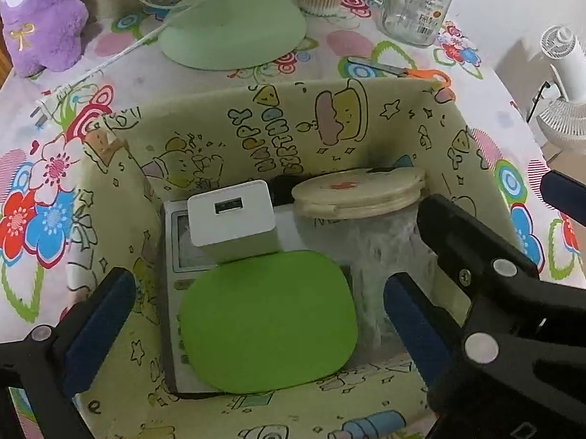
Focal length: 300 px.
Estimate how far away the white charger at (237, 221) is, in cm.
13.8
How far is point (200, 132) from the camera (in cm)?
15.0
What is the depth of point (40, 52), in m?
0.270
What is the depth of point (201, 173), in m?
0.178
